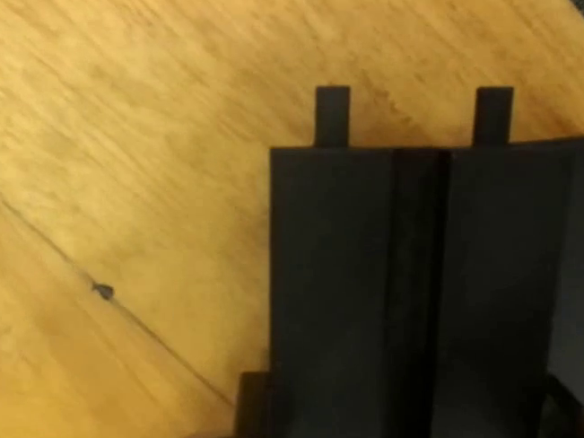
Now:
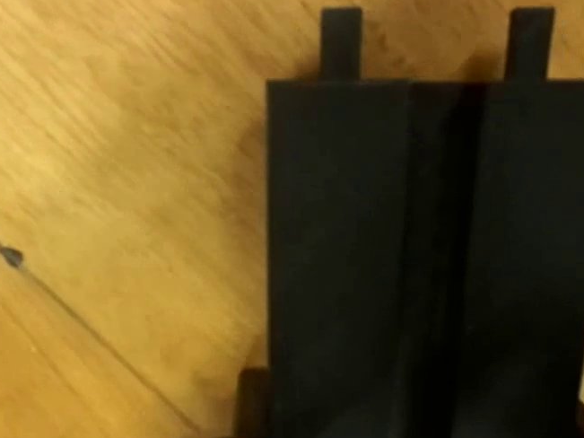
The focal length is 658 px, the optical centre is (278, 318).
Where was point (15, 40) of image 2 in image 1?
[108, 124]
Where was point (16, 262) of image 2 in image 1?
[108, 296]
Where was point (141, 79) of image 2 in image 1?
[205, 147]
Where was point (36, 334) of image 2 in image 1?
[124, 354]
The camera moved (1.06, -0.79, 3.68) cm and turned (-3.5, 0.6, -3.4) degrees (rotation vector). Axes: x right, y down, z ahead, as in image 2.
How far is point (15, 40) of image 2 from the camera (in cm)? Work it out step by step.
Same point in image 1: (108, 124)
Lens distortion: small
With the camera's turn undone = (108, 124) rotated by (3.5, -0.6, 3.4) degrees = (110, 69)
Shift in x = 110 − 15 = 95 px
Pixels from centre = 110 − 278 = -168 px
Depth = (focal length × move right − pixels from centre × move ahead) ÷ shift = (658 × 1.06 − (-168) × 3.68) ÷ 95 = (697.48 − (-618.24)) ÷ 95 = 1315.72 ÷ 95 = 13.8 cm
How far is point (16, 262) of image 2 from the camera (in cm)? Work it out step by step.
Same point in image 1: (108, 296)
Lens distortion: small
With the camera's turn undone = (108, 296) rotated by (3.5, -0.6, 3.4) degrees = (103, 245)
Shift in x = 103 − 16 = 87 px
Pixels from centre = 103 − 278 = -175 px
Depth = (focal length × move right − pixels from centre × move ahead) ÷ shift = (658 × 1.06 − (-175) × 3.68) ÷ 87 = (697.48 − (-644)) ÷ 87 = 1341.48 ÷ 87 = 15.4 cm
